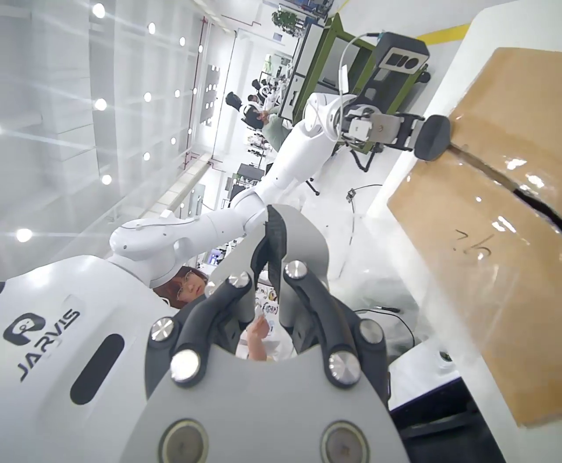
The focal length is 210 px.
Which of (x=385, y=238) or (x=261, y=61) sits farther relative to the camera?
(x=261, y=61)

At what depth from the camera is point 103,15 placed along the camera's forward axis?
9.942 feet

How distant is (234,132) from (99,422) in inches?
250.50

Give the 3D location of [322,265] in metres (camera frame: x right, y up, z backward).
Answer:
(0.023, -0.019, -0.096)

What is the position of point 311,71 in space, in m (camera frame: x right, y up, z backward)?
(0.271, 1.074, -1.413)

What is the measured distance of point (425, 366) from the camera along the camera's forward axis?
0.566m

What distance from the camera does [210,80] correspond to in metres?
5.767

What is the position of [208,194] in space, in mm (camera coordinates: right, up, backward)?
(-1859, 858, -6064)

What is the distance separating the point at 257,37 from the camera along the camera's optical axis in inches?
207.47

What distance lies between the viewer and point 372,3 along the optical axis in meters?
2.482

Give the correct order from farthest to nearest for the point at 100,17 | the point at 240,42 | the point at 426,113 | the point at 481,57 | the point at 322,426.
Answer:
the point at 240,42 > the point at 100,17 > the point at 426,113 > the point at 481,57 > the point at 322,426

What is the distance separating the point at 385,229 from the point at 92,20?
16.988 feet

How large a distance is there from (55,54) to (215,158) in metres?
3.811

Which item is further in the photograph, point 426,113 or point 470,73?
point 426,113

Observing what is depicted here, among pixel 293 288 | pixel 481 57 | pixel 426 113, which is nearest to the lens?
pixel 293 288

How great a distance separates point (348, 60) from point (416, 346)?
1730mm

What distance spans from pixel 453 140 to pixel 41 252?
5263 mm

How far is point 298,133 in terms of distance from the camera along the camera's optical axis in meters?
0.453

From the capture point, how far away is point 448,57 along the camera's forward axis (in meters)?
1.143

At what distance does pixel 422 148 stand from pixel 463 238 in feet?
0.462

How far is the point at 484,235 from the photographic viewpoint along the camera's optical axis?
0.194 meters

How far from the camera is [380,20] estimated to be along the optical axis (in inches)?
84.75

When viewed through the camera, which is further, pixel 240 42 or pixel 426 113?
pixel 240 42
